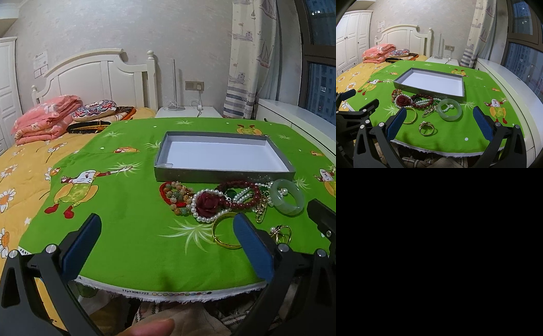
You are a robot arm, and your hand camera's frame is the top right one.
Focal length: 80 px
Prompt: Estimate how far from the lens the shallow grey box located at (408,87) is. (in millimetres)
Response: 283 mm.

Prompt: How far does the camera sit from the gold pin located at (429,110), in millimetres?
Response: 237 mm.

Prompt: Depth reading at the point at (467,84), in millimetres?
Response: 401 mm.

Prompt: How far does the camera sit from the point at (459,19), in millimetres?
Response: 1047 mm.

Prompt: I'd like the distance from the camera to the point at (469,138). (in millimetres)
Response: 170 mm.

